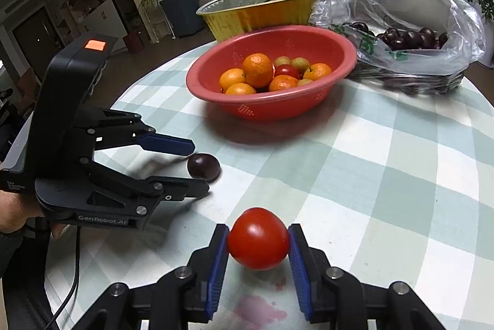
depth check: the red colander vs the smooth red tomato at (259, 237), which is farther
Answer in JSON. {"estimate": "red colander"}
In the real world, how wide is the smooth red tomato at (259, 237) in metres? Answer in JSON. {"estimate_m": 0.030}
